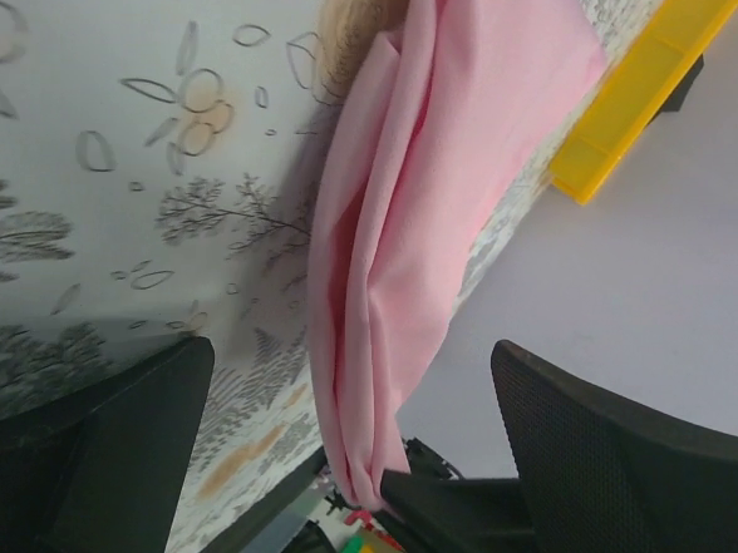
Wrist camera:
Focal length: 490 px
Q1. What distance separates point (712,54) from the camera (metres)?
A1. I'd say 0.725 m.

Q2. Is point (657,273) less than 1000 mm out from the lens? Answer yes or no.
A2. Yes

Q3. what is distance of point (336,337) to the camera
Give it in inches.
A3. I'd say 6.1 in.

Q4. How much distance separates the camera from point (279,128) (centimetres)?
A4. Looks like 11.7 cm.

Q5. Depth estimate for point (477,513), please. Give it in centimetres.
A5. About 18.8 cm.

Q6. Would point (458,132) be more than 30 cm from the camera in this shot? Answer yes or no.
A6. No

